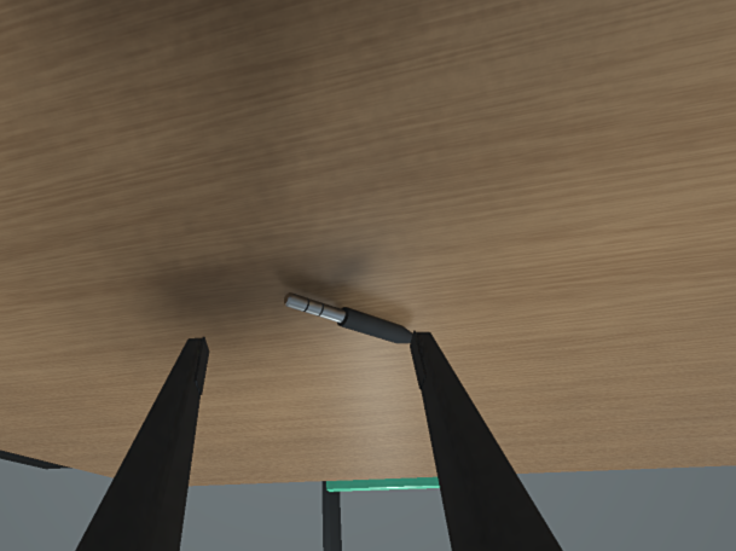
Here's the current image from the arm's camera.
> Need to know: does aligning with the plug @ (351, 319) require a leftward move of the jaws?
nope
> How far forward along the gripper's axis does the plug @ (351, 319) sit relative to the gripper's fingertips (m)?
0.045 metres
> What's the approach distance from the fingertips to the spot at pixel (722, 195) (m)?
0.037 metres
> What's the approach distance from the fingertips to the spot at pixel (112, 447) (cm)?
12.0 centimetres
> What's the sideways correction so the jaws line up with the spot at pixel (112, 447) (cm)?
20.8 centimetres left
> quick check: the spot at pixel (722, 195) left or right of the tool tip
right
